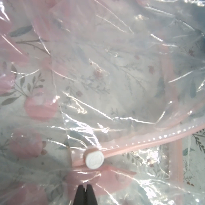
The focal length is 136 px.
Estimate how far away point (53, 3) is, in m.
0.137
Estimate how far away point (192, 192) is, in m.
0.156
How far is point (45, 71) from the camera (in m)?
0.121
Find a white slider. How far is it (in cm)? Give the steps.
Location: (93, 158)
Edge pixels: (84, 162), (103, 154)
Apparent size = √((103 - 84)² + (162 - 154)²) = 21 px
Real size ≈ 1.7 cm
Distance = focal length × real size / apparent size = 136 × 1.7 / 21 = 11.0 cm
